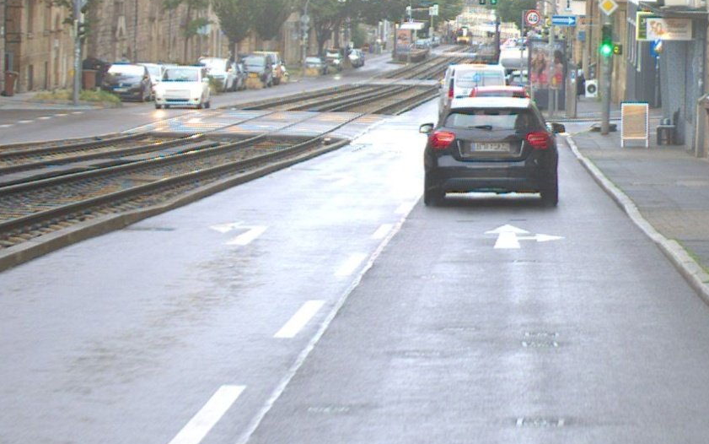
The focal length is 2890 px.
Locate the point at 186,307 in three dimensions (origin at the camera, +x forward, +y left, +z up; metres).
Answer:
(19.72, 1.14, -0.58)

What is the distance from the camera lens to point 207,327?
18.0m

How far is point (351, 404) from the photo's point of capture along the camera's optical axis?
14242 millimetres

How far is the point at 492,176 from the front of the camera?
122ft

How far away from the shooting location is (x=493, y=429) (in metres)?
13.1

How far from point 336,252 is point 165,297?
632 cm

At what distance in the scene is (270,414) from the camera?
13922 mm

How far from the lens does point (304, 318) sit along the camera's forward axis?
1939 cm

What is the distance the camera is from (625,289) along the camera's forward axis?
2232 cm

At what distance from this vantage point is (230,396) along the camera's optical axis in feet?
47.9

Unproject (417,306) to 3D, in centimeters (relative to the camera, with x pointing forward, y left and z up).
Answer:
(2037, -44, -59)

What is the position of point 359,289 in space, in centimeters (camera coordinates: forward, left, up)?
(2196, -4, -51)

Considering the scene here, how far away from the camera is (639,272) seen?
2451cm
